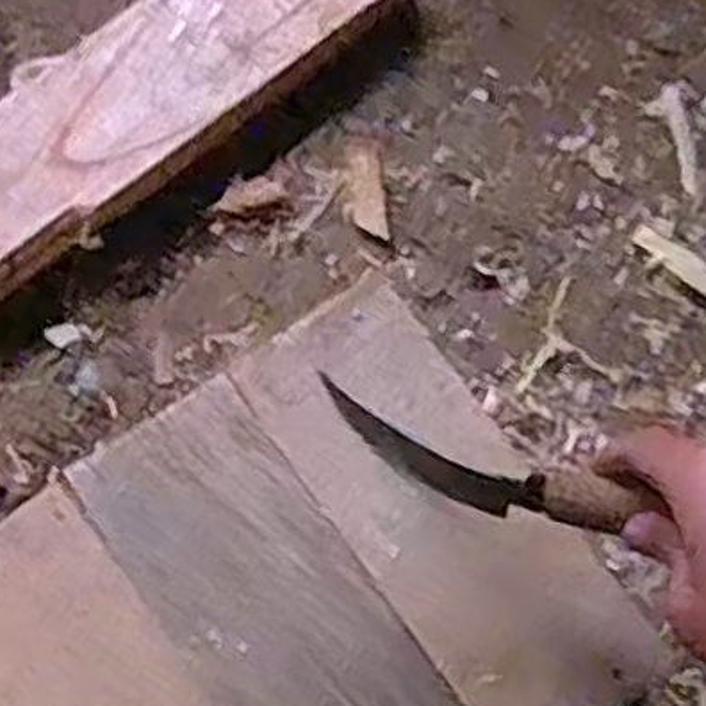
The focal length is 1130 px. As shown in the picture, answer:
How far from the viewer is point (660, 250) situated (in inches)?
26.90

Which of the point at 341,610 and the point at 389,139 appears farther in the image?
the point at 389,139

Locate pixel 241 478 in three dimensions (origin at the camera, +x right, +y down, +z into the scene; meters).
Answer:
(-0.053, 0.060, 0.538)

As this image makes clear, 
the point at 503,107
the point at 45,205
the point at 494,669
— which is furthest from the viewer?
the point at 503,107

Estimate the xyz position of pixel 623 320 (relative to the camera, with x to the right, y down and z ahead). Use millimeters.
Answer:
(158, -19, 672)

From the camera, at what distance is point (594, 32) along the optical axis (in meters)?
0.724

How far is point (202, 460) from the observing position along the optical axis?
53.9 centimetres

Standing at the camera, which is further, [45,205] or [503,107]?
[503,107]

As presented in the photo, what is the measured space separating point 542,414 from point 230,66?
0.892ft

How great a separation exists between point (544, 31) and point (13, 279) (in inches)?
14.34

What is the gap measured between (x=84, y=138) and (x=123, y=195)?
0.040 m

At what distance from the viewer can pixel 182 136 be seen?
65.2 centimetres

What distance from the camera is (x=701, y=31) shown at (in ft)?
2.384

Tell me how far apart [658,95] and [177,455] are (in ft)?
1.270

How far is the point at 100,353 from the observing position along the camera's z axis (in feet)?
2.175

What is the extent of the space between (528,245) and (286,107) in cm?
16.6

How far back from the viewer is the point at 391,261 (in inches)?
26.78

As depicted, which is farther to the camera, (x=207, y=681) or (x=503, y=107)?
(x=503, y=107)

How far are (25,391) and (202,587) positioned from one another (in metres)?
0.195

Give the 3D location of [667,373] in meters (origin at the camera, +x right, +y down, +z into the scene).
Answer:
(0.183, 0.012, 0.666)

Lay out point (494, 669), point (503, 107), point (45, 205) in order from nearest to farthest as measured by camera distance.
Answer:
point (494, 669), point (45, 205), point (503, 107)

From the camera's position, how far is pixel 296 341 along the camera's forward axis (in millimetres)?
552

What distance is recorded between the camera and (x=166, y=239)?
2.198 feet
